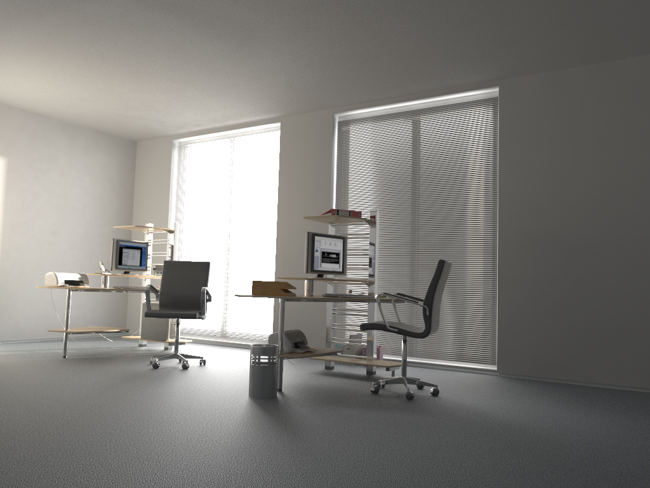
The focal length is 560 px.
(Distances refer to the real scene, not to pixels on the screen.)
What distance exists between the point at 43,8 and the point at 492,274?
185 inches

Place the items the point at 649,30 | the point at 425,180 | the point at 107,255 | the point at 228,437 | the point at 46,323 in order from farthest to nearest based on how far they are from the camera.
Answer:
the point at 107,255 → the point at 46,323 → the point at 425,180 → the point at 649,30 → the point at 228,437

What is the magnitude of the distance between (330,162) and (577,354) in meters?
3.43

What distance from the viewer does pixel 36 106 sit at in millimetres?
7141

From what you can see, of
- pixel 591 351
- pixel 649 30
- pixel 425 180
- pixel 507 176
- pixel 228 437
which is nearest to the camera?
pixel 228 437

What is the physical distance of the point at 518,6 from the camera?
4.30 m

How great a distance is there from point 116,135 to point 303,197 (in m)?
3.35

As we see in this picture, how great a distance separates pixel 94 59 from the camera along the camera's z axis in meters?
5.57

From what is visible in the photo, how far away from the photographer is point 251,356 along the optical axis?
413 cm

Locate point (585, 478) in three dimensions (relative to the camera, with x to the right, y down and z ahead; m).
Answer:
(1.16, 1.04, 2.50)

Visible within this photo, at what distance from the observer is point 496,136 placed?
19.1 feet

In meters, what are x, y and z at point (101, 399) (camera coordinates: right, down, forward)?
(-1.53, 1.06, 3.86)

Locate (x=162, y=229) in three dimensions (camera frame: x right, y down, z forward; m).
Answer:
(-1.98, -0.17, 6.87)

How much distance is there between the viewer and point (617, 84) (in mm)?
5192

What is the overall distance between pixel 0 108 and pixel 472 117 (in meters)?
5.73

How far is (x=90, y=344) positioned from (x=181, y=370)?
2528 millimetres

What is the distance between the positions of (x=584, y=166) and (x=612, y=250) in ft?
2.70

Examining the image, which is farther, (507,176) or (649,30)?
(507,176)

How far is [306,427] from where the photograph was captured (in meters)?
3.24

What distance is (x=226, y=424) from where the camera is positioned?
3274 mm

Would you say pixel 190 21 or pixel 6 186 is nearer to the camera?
pixel 190 21

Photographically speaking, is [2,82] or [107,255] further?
[107,255]

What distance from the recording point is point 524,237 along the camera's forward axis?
18.1 ft
